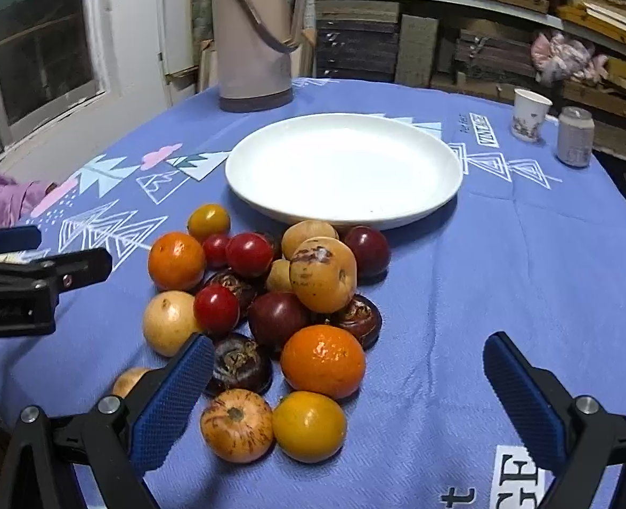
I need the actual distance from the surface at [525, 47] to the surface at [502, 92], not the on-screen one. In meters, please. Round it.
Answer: 0.25 m.
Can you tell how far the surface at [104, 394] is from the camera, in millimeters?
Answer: 178 mm.
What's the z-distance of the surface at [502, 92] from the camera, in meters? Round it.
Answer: 1.15 m.
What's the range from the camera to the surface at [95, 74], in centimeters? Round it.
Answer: 110 cm.
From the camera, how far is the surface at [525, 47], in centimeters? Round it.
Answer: 98 cm.
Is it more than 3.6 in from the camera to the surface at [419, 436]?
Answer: Yes.
